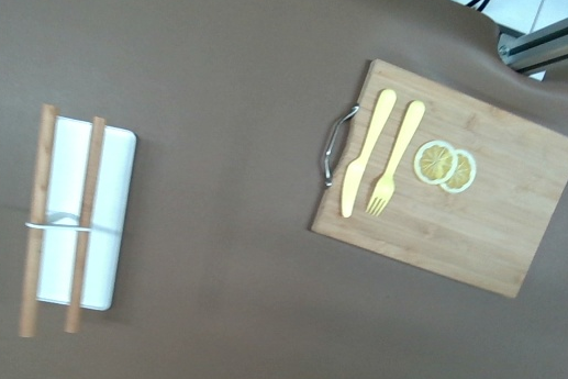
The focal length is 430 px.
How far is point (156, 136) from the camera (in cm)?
55.4
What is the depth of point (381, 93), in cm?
55.9
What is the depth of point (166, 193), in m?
0.57
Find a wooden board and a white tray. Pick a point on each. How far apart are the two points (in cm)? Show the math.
Wooden board: pixel (493, 220), depth ≈ 60.7 cm
White tray: pixel (108, 237), depth ≈ 55.8 cm
Offset across the image ≈ 53.9 cm
Depth offset = 60.7 - 55.8 = 4.9 cm
Total distance = √(offset across the image² + depth offset²) = √(53.9² + 4.9²) = 54.1 cm
